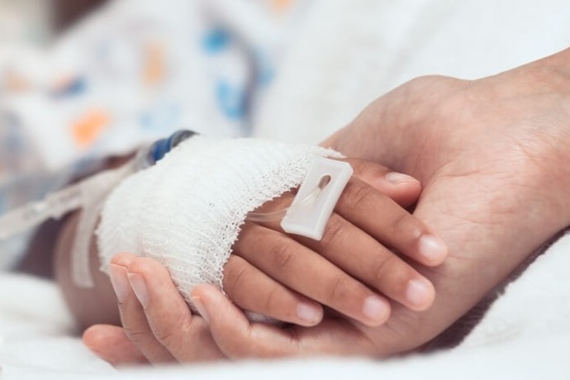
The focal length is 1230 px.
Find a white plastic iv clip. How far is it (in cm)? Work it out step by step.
Position in the image: (317, 197)
Endpoints: (296, 234), (337, 160)
Apparent size = √((337 - 296)² + (234 - 160)²) = 85 px
Actual size ≈ 2.9 cm
Distance = focal length × actual size / apparent size = 1230 × 2.9 / 85 = 42.0 cm
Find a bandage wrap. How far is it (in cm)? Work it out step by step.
Position in the image: (198, 204)
Endpoints: (101, 255), (329, 149)
Apparent size = √((329 - 101)² + (255 - 149)²) = 251 px
Actual size ≈ 9.0 cm
Distance = focal length × actual size / apparent size = 1230 × 9.0 / 251 = 44.1 cm
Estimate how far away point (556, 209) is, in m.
0.429
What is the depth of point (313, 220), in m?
0.414
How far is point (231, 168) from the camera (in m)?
0.440
